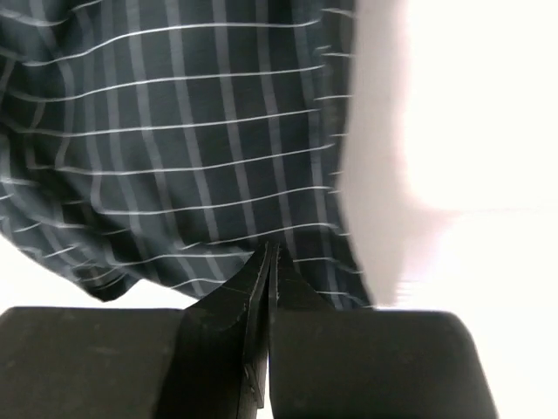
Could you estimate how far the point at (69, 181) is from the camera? 158mm.
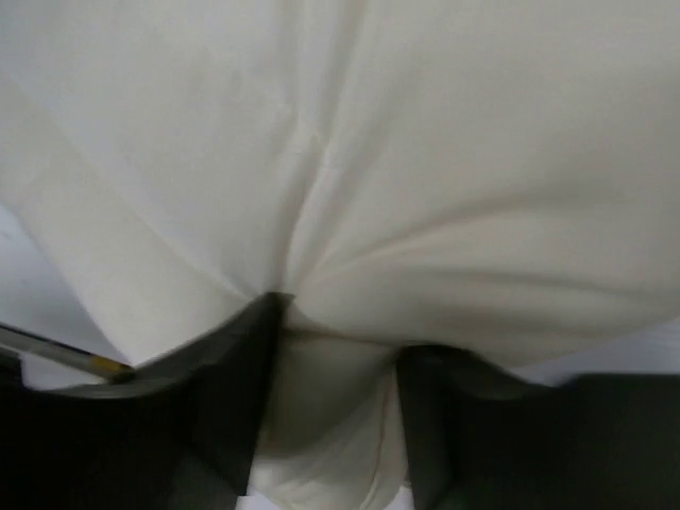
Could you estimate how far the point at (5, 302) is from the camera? 361mm.
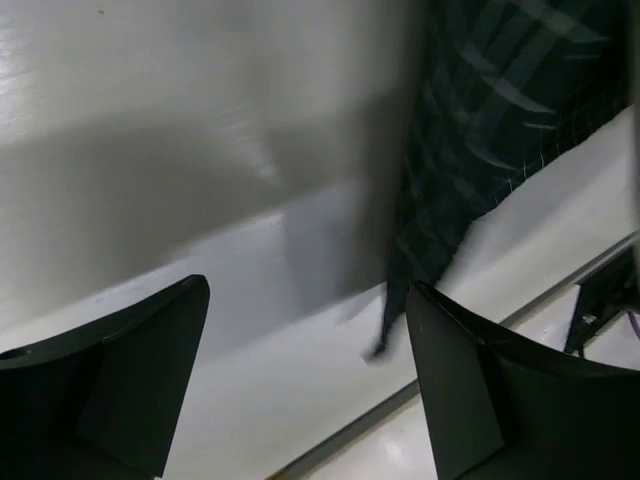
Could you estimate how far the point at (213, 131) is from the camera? 148mm.
